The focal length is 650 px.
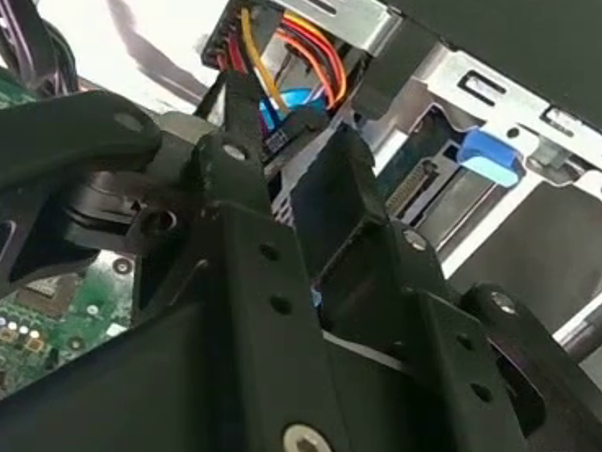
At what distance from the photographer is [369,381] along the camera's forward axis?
3.53 inches

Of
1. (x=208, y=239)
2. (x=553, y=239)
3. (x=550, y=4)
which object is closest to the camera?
(x=208, y=239)

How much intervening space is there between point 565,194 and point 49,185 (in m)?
0.22

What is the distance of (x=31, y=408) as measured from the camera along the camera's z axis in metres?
0.06

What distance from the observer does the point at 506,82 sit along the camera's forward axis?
0.16 metres

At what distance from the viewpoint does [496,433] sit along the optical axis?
0.08 metres

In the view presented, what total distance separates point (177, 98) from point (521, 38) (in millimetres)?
221

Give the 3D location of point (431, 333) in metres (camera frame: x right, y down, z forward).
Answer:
(0.018, 0.015, 0.096)

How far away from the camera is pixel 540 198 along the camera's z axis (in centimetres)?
27.4

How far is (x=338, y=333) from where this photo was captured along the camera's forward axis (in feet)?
0.39

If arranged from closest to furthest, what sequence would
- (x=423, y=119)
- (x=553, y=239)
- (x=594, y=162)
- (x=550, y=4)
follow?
(x=550, y=4), (x=594, y=162), (x=423, y=119), (x=553, y=239)

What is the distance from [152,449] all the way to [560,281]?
7.84 inches

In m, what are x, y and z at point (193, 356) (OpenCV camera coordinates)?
(-0.013, 0.015, 0.077)

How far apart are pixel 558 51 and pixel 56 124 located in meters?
0.11

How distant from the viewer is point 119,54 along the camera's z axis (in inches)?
12.54

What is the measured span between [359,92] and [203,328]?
92mm

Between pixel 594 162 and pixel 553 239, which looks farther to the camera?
pixel 553 239

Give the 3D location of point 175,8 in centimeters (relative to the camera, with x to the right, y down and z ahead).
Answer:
(-6.2, -10.7, 30.7)

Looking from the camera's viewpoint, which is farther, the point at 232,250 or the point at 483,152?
the point at 483,152

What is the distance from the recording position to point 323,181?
0.471ft

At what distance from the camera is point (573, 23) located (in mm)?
146

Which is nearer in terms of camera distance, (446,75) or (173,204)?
(173,204)

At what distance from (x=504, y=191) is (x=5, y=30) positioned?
6.40 inches
